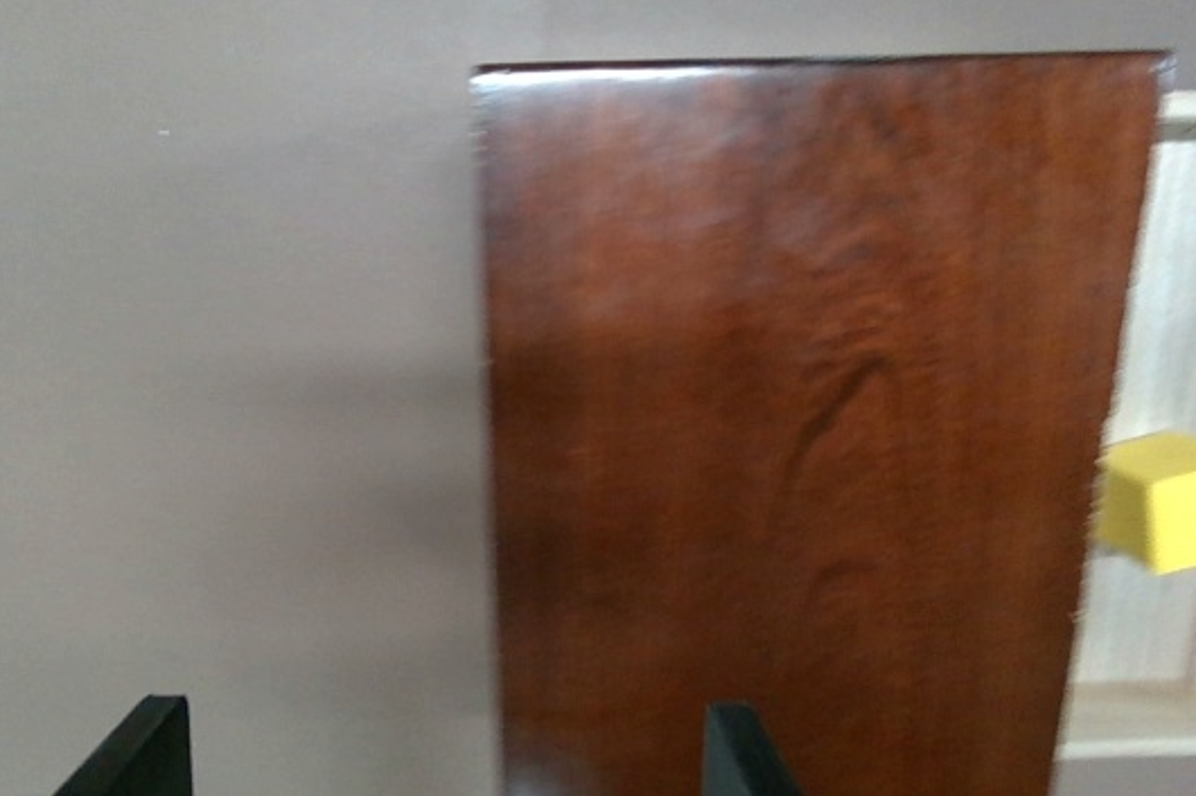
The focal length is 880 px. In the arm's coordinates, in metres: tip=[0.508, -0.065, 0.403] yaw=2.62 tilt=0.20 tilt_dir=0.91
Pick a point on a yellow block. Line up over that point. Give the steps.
Yellow block: pixel (1161, 476)
Spot straight below the gripper: (489, 418)
Offset right in the image ~ 0.319 m
Offset up in the image ~ -0.055 m
Image right, in the arm's axes = (cos(yaw), sin(yaw)) = (cos(2.62), sin(2.62)) = (-0.867, 0.498)
Image up, in the arm's axes = (-sin(yaw), cos(yaw)) = (-0.498, -0.867)
Move = offset right * image right + offset up * image up = 0.319 * (-0.867, 0.498) + (-0.055) * (-0.498, -0.867) = (-0.249, 0.207) m
Target = tip + move = (0.508, -0.065) + (-0.249, 0.207) = (0.259, 0.142) m
Distance to move = sqrt((-0.249)**2 + 0.207**2) = 0.324 m
Already lined up (within 0.02 m)? 0.324 >= 0.02, so no
